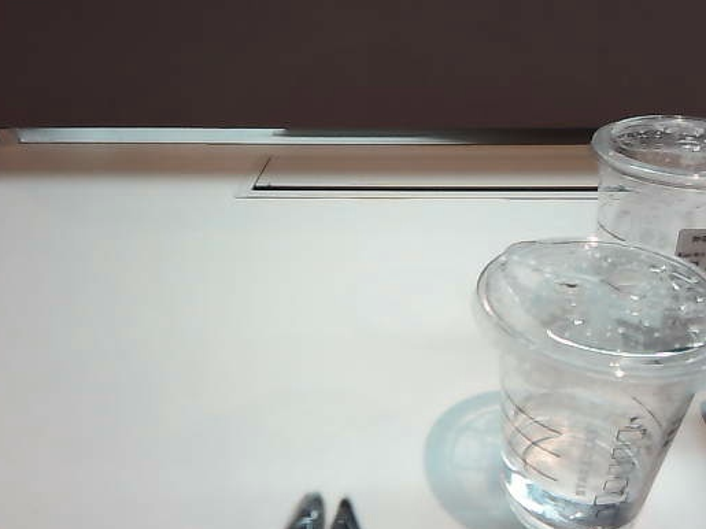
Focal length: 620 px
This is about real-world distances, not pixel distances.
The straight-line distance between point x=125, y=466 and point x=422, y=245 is 28.2 cm.
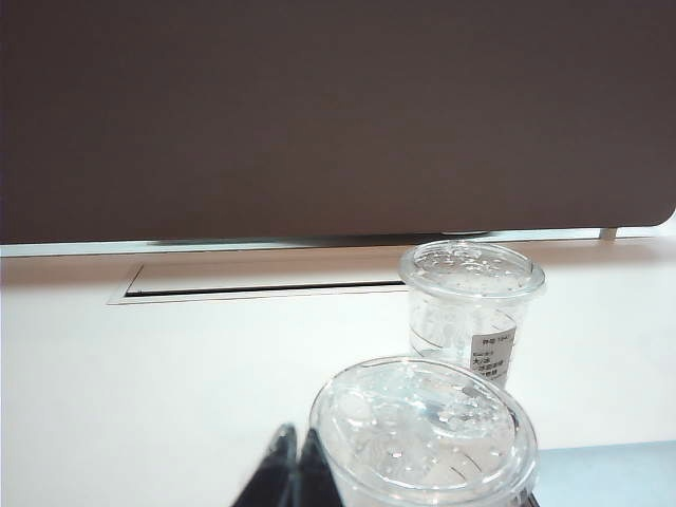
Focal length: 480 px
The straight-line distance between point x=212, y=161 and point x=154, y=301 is 19.2 cm.
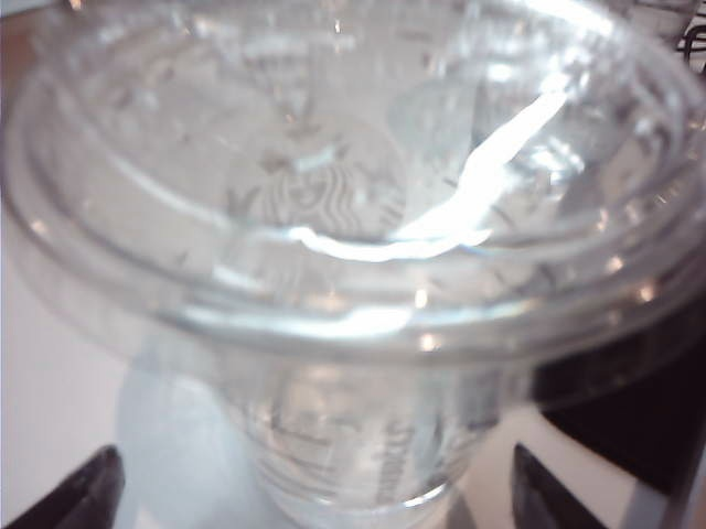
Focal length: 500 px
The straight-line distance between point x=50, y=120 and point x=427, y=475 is 25.6 cm.
